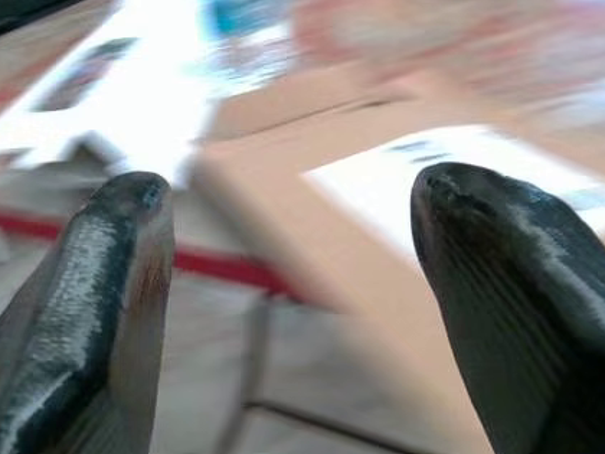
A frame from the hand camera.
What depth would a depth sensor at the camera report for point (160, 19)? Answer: Around 45.9 centimetres
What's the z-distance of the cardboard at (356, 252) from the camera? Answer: Around 21.9 centimetres
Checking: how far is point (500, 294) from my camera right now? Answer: Around 7.2 centimetres
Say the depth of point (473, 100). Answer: Around 34.1 centimetres
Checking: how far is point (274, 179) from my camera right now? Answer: Around 26.9 centimetres
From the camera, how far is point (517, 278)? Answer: Around 6.8 centimetres
